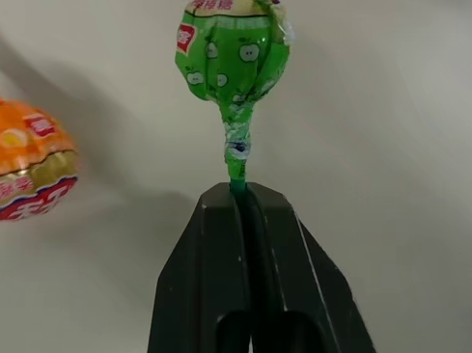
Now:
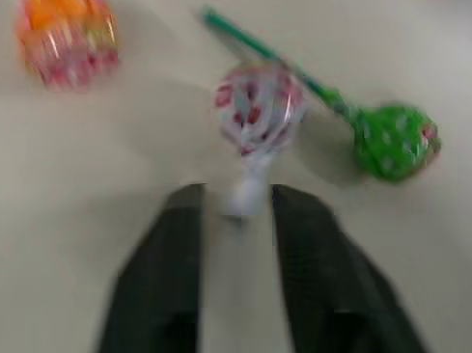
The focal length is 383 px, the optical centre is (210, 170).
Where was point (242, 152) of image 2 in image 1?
moved
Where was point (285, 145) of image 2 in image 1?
moved
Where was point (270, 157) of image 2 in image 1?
moved
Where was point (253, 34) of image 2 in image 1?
hidden
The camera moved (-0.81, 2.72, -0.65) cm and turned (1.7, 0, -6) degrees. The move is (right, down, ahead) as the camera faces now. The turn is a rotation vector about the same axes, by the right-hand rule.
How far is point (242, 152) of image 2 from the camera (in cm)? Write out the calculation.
Same point in image 1: it moved, so can't triangulate
Depth ≈ 9.6 cm
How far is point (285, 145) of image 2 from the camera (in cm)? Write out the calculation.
Same point in image 1: it moved, so can't triangulate
Depth ≈ 9.8 cm
